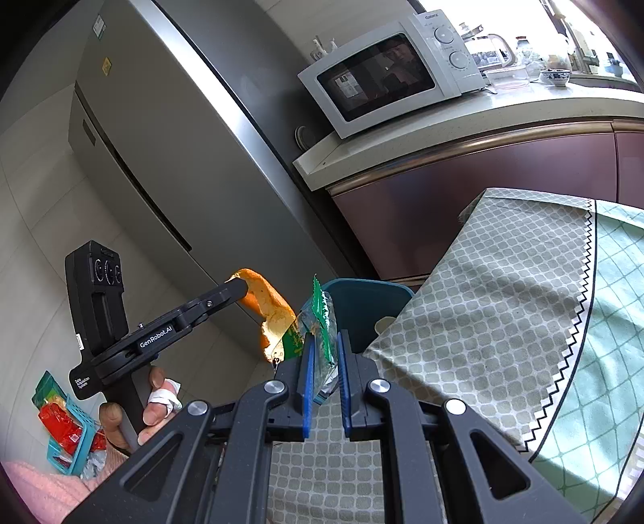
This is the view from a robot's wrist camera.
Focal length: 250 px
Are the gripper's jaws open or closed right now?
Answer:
Slightly open
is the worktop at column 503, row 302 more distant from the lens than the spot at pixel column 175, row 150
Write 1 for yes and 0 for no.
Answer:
0
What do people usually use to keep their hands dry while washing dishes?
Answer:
Rubber gloves
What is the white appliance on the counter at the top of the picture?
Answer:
It is a microwave oven.
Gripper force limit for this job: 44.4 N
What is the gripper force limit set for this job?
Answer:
44.4 N
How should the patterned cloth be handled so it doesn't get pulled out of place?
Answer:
Lift it gently, without tugging
